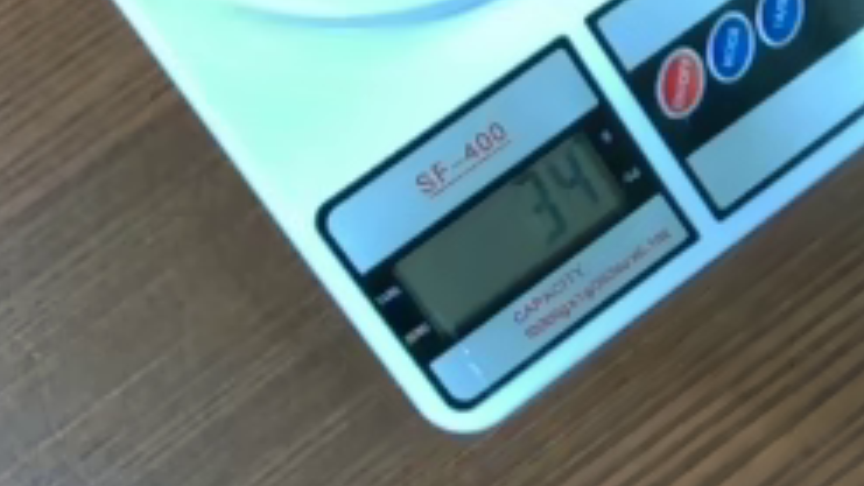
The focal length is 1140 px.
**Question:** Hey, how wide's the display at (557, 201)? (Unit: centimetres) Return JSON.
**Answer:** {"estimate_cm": 1.9}

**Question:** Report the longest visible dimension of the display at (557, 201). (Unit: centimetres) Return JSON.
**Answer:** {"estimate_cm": 5.1}

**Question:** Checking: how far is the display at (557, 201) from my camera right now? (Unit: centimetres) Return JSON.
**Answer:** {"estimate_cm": 25.1}

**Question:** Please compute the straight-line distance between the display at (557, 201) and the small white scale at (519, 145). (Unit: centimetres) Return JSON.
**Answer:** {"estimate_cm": 1.5}

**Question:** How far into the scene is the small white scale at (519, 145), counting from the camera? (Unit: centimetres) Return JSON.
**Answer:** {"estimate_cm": 24.8}

